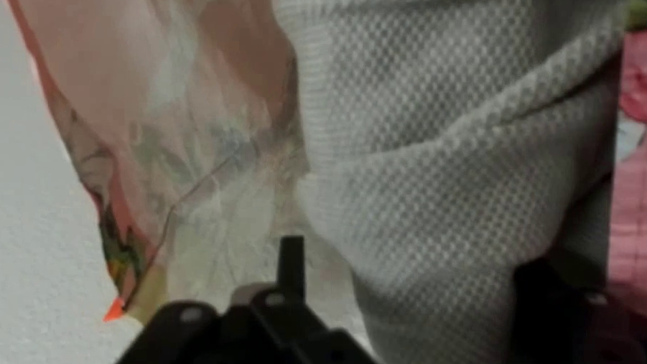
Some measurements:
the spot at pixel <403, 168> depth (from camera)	11 cm
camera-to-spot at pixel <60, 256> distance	47 cm
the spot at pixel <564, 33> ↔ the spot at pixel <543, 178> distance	3 cm
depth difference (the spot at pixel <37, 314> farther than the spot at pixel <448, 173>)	32 cm
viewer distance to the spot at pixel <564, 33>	11 cm
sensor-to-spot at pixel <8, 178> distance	59 cm
